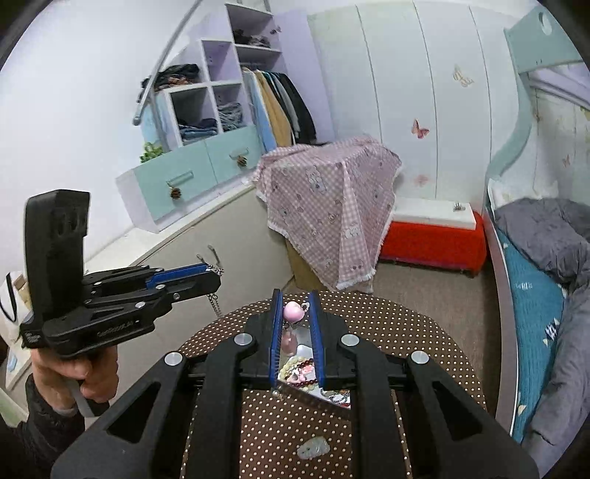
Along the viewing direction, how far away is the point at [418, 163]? about 1315 mm
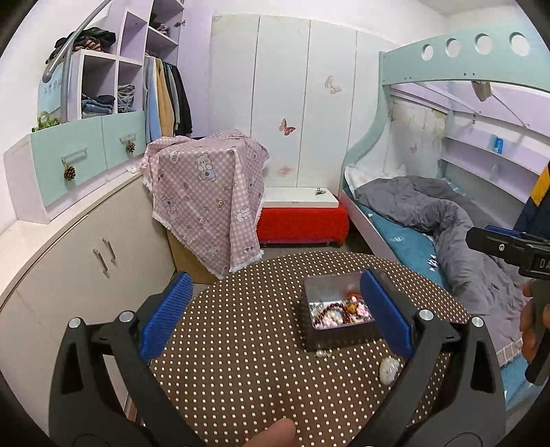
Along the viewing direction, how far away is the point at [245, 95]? about 1410 mm
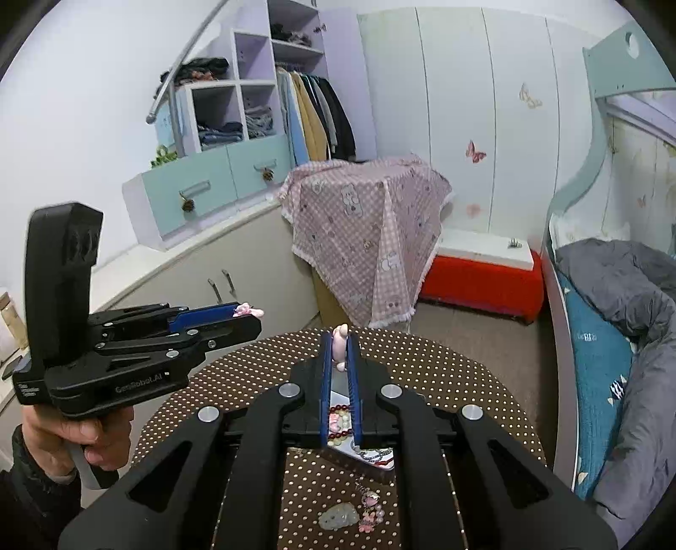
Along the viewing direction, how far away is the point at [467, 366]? about 331 mm
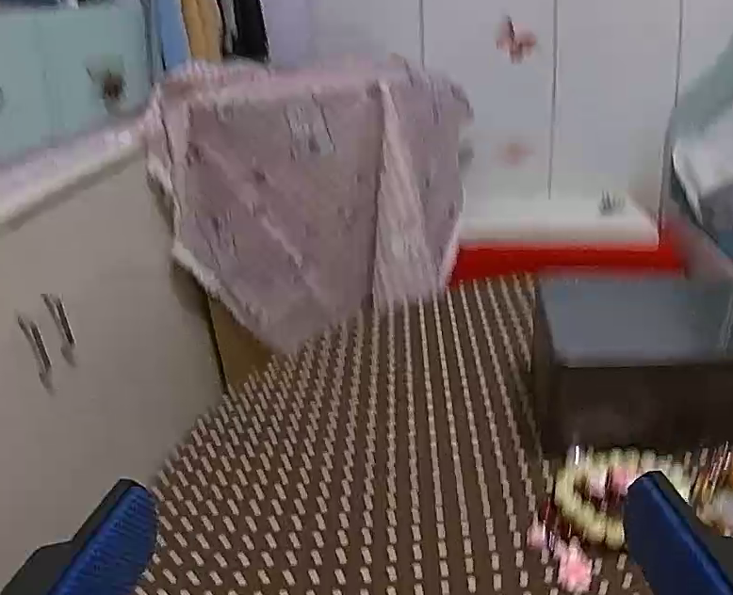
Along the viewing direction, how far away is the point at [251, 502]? about 286 mm
